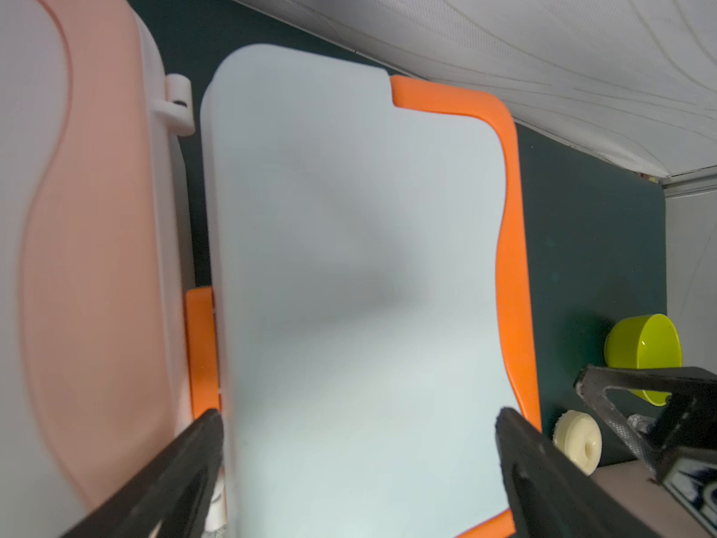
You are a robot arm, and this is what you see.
Question: Looking at this photo, would you say the spot at pixel (259, 23) is nearer to the camera than the spot at pixel (180, 496)?
Answer: No

